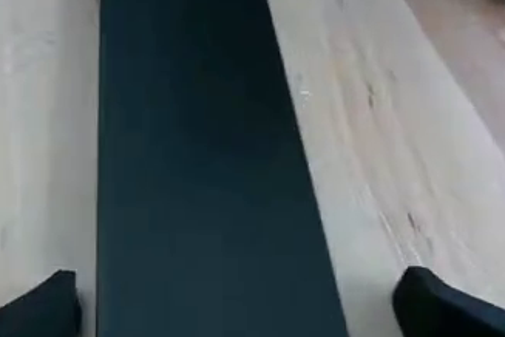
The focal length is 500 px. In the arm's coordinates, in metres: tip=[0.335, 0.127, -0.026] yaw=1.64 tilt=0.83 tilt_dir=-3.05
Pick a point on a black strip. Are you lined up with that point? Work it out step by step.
Black strip: pixel (221, 245)
Going straight down, the gripper lands at: (247, 299)
Gap right in the image ≈ -0.006 m
Gap up in the image ≈ 0.004 m
Image right, in the arm's axes = (cos(yaw), sin(yaw)) = (cos(1.64), sin(1.64)) = (-0.069, 0.998)
Image up, in the arm's axes = (-sin(yaw), cos(yaw)) = (-0.998, -0.069)
Move = gap right × image right + gap up × image up = -0.006 × (-0.069, 0.998) + 0.004 × (-0.998, -0.069) = (-0.004, -0.006) m
Target = tip + move = (0.335, 0.127) + (-0.004, -0.006) = (0.331, 0.121) m
Distance to move = √((-0.004)² + (-0.006)²) = 0.007 m
Lined up (within 0.02 m)? 0.007 < 0.02, so yes
